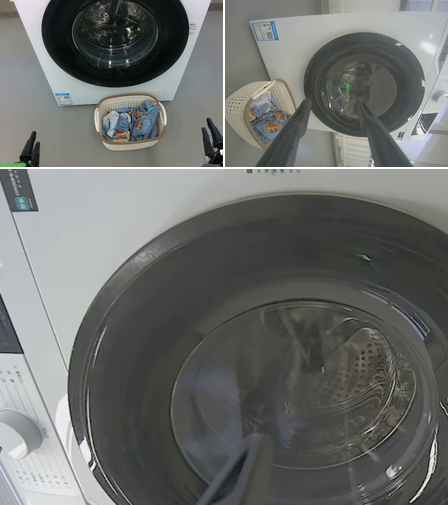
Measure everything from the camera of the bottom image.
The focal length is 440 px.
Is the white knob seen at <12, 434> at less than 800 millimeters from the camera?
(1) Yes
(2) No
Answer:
1
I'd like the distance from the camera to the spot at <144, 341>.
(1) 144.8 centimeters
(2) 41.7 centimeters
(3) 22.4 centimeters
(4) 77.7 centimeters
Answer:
2
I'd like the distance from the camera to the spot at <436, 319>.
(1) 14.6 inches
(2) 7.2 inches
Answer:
1
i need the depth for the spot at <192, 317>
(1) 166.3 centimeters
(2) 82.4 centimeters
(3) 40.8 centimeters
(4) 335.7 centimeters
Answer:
3
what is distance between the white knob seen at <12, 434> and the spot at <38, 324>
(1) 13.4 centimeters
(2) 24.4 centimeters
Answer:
1
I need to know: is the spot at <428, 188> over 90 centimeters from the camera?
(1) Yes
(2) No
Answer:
2
